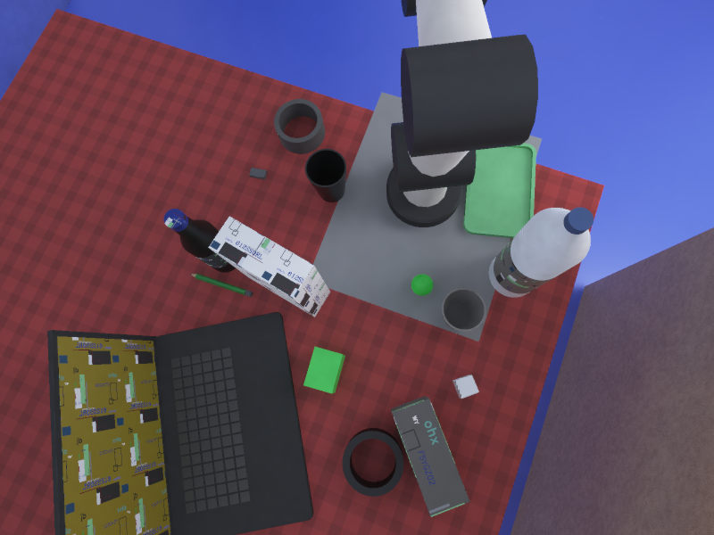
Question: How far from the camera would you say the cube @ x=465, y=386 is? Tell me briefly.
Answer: The cube @ x=465, y=386 sits 799 millimeters from the camera.

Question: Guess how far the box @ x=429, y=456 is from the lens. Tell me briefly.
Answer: The box @ x=429, y=456 is at a depth of 719 millimeters.

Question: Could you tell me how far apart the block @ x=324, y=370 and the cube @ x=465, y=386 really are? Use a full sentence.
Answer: Taking depth into account, the block @ x=324, y=370 and the cube @ x=465, y=386 are 242 millimeters apart.

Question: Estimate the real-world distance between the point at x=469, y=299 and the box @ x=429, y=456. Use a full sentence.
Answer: distance from the point at x=469, y=299 to the box @ x=429, y=456 is roughly 270 millimeters

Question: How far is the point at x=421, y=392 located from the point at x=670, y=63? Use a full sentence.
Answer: The point at x=670, y=63 lies at a distance from the point at x=421, y=392 of about 1612 millimeters.

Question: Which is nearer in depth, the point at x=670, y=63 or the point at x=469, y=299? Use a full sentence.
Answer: When the point at x=670, y=63 and the point at x=469, y=299 are compared by distance to the camera, the closer is the point at x=469, y=299.

